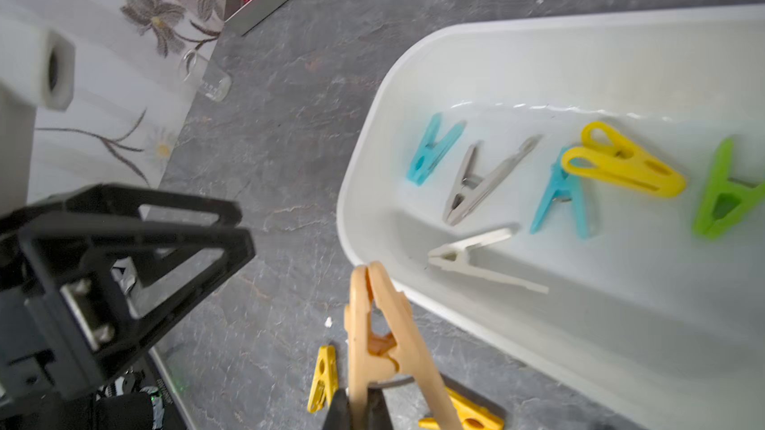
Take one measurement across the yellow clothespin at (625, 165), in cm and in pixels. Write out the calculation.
Real size ~ 2.5 cm
Opposite edges: (620, 186), (631, 141)
Apparent size = sqrt((631 - 620)**2 + (186 - 141)**2) = 46 px
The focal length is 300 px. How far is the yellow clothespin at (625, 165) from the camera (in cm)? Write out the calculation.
Depth = focal length * real size / apparent size = 300 * 2.5 / 46 = 16.3 cm
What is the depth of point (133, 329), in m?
0.13
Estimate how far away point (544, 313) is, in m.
0.19
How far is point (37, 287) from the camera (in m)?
0.12
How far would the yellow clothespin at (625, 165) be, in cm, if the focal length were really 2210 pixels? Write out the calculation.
Depth = focal length * real size / apparent size = 2210 * 2.5 / 46 = 120.1 cm
